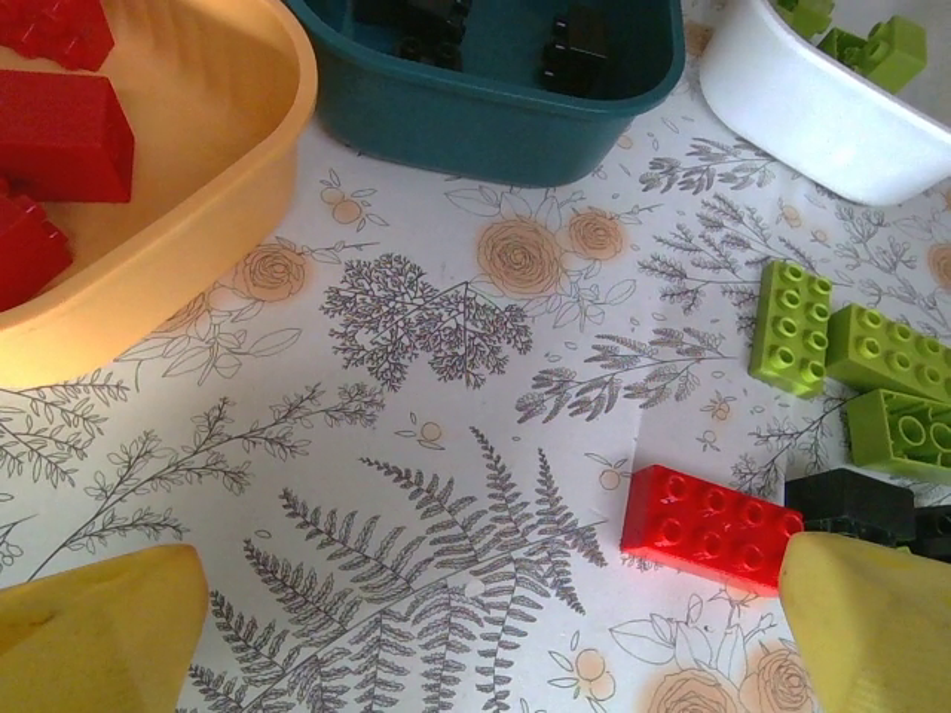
which object is closer to the fingertips, the shallow dark teal plastic bin at (483, 122) or the red lego at (694, 526)? just the name please. -> The red lego
The white bin at (877, 147) vs. the small black plastic building brick at (843, 501): which is farther from the gripper fingertips? -> The white bin
